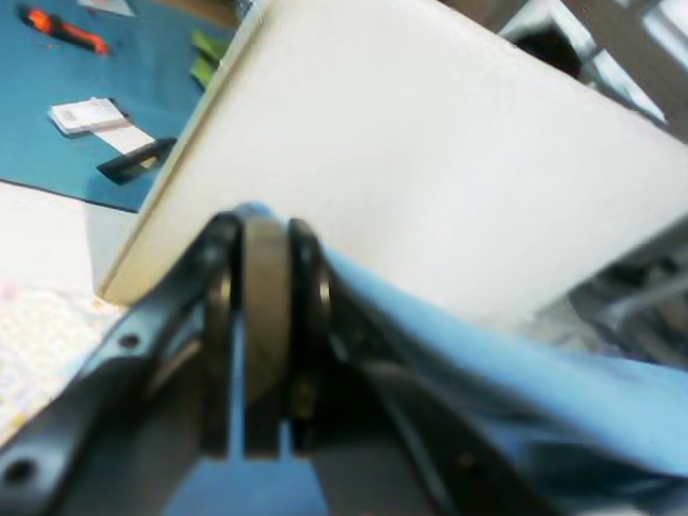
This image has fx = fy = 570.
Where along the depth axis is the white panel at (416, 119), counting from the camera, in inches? Its depth is about 22.9 in.
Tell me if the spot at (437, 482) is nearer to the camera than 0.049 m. no
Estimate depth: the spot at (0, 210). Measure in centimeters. That's 65.8 cm.
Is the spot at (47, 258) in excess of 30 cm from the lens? yes
